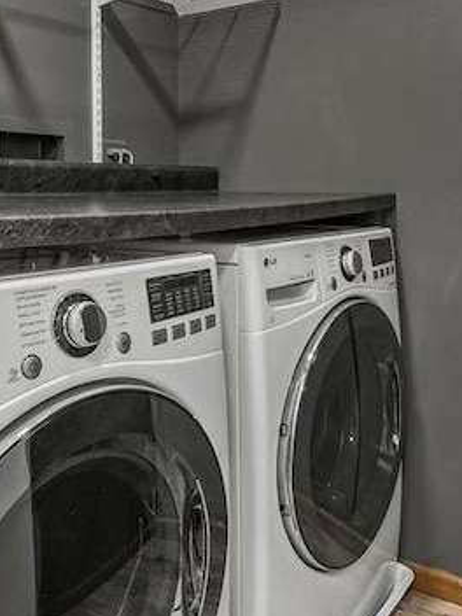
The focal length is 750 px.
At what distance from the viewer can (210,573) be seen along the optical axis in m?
1.14

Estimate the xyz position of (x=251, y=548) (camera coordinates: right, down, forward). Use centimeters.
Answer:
(4, 43, 134)

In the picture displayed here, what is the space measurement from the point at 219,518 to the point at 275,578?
0.98 feet

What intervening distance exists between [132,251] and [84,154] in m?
0.94

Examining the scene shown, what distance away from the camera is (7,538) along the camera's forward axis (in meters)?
0.85

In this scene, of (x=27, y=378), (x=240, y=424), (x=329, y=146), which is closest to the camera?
(x=27, y=378)

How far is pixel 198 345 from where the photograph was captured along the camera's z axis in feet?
3.64

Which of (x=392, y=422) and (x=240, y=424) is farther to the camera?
(x=392, y=422)

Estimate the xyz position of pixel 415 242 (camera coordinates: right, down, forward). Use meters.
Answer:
(0.51, -0.18, 2.01)

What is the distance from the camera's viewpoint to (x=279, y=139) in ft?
7.31

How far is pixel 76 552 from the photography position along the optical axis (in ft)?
3.07

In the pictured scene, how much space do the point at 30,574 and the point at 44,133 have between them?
4.48 feet

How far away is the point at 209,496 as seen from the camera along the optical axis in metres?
1.12

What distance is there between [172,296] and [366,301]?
2.38ft

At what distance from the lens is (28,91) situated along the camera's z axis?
1945 millimetres

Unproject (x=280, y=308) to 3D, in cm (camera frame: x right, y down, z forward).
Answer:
(9, 0, 137)

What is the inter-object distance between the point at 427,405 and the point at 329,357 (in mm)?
632

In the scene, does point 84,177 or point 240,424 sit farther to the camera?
point 84,177

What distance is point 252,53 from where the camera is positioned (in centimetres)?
226

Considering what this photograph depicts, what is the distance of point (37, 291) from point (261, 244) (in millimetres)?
552

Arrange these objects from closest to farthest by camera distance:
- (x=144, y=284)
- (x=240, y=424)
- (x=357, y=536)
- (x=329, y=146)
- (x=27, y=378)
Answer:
(x=27, y=378), (x=144, y=284), (x=240, y=424), (x=357, y=536), (x=329, y=146)

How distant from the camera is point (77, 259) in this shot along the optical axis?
44.7 inches

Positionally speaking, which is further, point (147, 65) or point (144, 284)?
point (147, 65)
